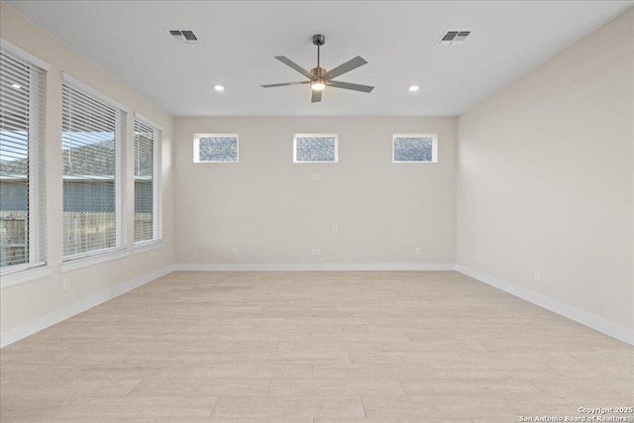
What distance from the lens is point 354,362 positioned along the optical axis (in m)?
2.52

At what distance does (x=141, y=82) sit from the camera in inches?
184

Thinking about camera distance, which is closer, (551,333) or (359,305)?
(551,333)

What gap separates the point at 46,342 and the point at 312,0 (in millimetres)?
3772

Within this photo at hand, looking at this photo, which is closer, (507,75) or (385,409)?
(385,409)

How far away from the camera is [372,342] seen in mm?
2902

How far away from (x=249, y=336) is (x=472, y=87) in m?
4.54

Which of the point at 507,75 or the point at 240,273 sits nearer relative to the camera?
the point at 507,75

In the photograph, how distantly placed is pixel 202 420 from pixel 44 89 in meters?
3.51

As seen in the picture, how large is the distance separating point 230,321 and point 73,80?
319 centimetres

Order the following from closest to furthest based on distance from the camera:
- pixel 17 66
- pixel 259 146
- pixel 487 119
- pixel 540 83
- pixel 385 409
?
pixel 385 409 → pixel 17 66 → pixel 540 83 → pixel 487 119 → pixel 259 146

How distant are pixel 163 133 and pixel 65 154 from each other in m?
2.52

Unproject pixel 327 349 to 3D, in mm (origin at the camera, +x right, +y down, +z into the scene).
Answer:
(87, 1156, 2758)

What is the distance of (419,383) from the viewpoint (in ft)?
7.26

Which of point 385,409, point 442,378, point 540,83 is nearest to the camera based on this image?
point 385,409

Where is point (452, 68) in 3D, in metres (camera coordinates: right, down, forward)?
(1.72, -1.82, 4.18)

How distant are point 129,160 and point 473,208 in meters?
5.66

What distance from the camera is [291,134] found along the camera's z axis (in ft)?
21.0

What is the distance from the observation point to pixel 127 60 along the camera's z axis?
398 centimetres

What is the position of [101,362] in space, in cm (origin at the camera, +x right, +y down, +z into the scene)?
(-166, 116, 253)

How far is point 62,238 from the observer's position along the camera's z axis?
11.6ft

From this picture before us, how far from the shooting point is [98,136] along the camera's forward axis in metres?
4.21

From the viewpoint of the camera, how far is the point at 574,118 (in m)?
3.60
